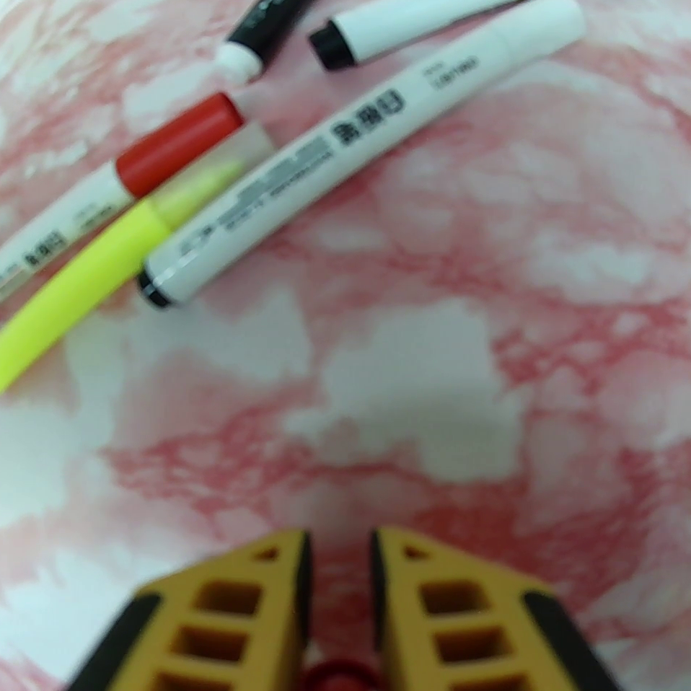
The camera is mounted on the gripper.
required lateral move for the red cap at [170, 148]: Left.
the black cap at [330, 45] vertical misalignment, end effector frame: Up: 97 mm.
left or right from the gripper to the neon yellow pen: Left.
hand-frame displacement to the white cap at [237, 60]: Left: 33 mm, up: 94 mm and forward: 87 mm.
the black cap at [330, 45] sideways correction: Left: 6 mm.
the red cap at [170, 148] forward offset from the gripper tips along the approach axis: 72 mm.
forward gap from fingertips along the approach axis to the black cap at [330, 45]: 80 mm.
